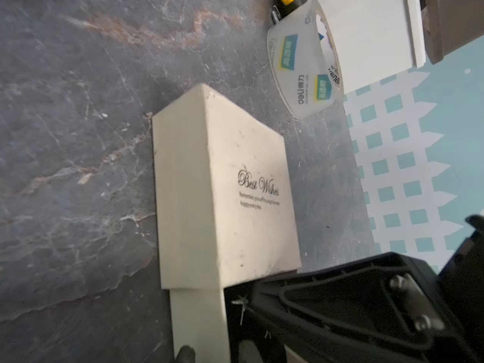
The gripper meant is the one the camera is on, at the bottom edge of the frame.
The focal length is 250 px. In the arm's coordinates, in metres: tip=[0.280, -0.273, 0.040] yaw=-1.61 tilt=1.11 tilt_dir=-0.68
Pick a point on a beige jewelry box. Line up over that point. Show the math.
Beige jewelry box: pixel (226, 221)
Spot straight below the gripper: (215, 359)
Error right in the picture ≈ -0.002 m
Error up in the picture ≈ 0.049 m
Picture right, in the arm's axes = (cos(yaw), sin(yaw)) = (cos(-1.61), sin(-1.61)) = (-0.039, -0.999)
Picture up, in the arm's axes = (-sin(yaw), cos(yaw)) = (0.999, -0.039)
Move = error right * picture right + error up * picture up = -0.002 * (-0.039, -0.999) + 0.049 * (0.999, -0.039) = (0.049, 0.000) m
Target = tip + move = (0.280, -0.273) + (0.049, 0.000) = (0.329, -0.273) m
Distance to move = sqrt(0.049^2 + 0.000^2) = 0.049 m
Lined up to begin with (within 0.02 m)? 0.049 >= 0.02, so no
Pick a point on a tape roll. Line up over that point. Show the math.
Tape roll: pixel (302, 50)
Spot straight below the gripper: (215, 359)
Error right in the picture ≈ 0.119 m
Error up in the picture ≈ 0.243 m
Picture right, in the arm's axes = (cos(yaw), sin(yaw)) = (cos(-1.61), sin(-1.61)) = (-0.039, -0.999)
Picture up, in the arm's axes = (-sin(yaw), cos(yaw)) = (0.999, -0.039)
Move = error right * picture right + error up * picture up = 0.119 * (-0.039, -0.999) + 0.243 * (0.999, -0.039) = (0.238, -0.128) m
Target = tip + move = (0.280, -0.273) + (0.238, -0.128) = (0.518, -0.401) m
Distance to move = sqrt(0.238^2 + (-0.128)^2) = 0.270 m
Lined up to begin with (within 0.02 m)? 0.270 >= 0.02, so no
